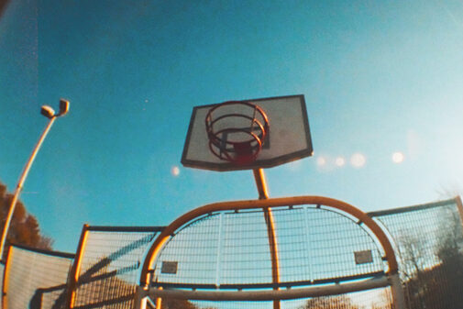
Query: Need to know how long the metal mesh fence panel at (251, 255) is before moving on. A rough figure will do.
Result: A ruler laid along the metal mesh fence panel at (251, 255) would read about 3.1m.
